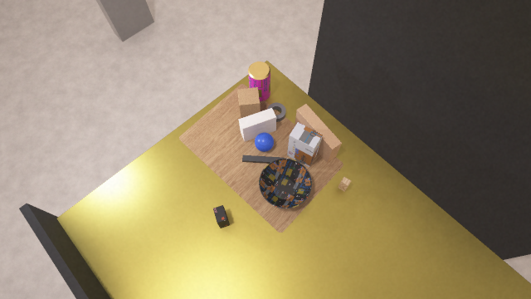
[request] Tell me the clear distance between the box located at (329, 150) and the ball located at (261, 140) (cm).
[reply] about 9 cm
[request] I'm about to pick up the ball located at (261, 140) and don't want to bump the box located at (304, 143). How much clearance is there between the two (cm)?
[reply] about 5 cm
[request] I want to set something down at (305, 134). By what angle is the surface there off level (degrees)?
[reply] about 0°
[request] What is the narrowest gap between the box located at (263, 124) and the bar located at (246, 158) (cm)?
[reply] about 5 cm
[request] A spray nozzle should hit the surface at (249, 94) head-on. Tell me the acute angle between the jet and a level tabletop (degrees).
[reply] about 90°
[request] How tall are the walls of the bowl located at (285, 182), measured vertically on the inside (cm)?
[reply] about 5 cm
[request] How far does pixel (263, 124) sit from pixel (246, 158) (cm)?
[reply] about 11 cm
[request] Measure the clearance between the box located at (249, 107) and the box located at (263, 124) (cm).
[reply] about 2 cm
